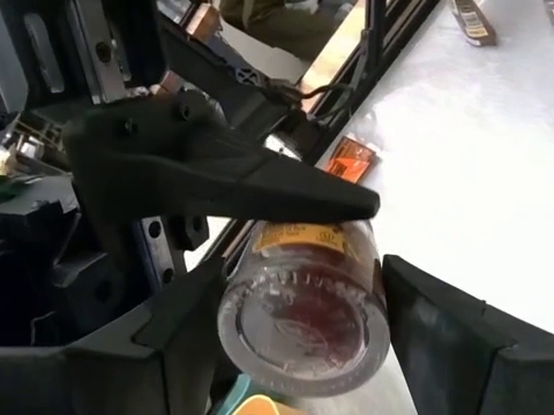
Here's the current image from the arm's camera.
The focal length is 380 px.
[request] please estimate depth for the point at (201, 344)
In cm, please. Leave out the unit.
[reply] 8
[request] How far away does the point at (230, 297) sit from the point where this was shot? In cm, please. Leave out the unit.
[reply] 9
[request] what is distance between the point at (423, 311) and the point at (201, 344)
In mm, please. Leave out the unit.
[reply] 48
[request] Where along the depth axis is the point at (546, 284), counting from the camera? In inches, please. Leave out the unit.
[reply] 12
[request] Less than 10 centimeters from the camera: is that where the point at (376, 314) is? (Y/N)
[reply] Y
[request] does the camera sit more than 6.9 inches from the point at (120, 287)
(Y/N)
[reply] N
